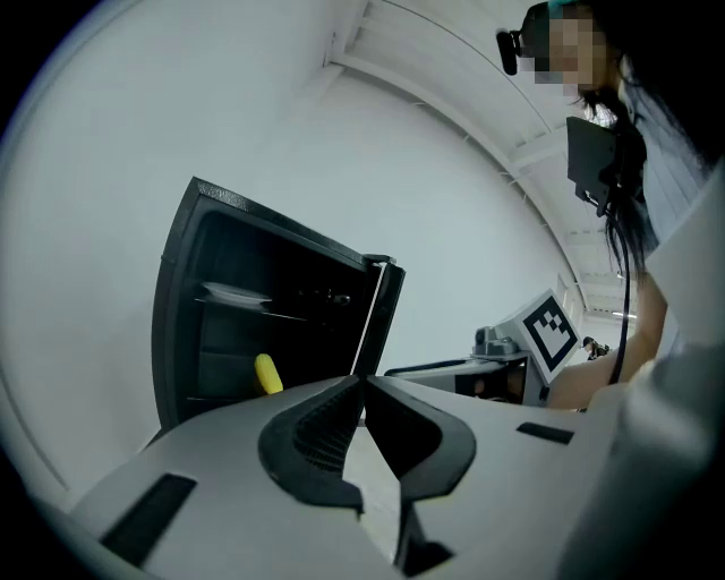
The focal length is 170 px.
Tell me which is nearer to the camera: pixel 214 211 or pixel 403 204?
pixel 214 211

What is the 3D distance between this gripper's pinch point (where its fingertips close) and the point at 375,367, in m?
0.278

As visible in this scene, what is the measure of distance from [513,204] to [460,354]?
5.890ft

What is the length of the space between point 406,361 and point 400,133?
1744 mm

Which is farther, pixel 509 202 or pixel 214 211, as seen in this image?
pixel 509 202

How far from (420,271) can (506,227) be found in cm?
127.7

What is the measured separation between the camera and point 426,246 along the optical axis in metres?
1.138

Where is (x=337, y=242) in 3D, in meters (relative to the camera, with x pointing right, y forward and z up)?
(-0.049, 0.313, 0.089)

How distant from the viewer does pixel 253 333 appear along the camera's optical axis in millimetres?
489

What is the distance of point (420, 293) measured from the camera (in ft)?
3.787

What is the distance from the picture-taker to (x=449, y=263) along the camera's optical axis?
1.210 meters

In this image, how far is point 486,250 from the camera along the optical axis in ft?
4.394

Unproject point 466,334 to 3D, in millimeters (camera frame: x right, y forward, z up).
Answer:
(886, 1322, -384)

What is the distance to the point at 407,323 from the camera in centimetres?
114.4

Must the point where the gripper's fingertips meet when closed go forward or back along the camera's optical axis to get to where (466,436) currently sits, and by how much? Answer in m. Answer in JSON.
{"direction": "back", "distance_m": 0.068}

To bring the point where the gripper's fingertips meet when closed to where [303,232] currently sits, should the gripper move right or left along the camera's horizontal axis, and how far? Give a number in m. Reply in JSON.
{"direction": "left", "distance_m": 0.108}

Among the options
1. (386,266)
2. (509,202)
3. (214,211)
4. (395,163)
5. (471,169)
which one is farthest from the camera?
(509,202)

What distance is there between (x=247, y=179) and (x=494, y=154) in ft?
7.378

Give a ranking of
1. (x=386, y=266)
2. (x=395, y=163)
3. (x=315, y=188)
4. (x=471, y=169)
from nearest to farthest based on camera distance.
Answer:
1. (x=386, y=266)
2. (x=315, y=188)
3. (x=395, y=163)
4. (x=471, y=169)

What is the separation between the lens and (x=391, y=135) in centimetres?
100.6

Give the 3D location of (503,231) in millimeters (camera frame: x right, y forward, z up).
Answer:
(1436, 1415, 602)

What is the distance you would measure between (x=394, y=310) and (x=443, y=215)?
1145 mm

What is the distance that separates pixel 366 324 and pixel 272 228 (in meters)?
0.257

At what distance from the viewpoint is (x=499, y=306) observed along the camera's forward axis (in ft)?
4.730

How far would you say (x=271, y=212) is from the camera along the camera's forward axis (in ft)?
0.744

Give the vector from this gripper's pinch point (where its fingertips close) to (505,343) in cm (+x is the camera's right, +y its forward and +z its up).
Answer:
(12.1, 1.5, 0.5)
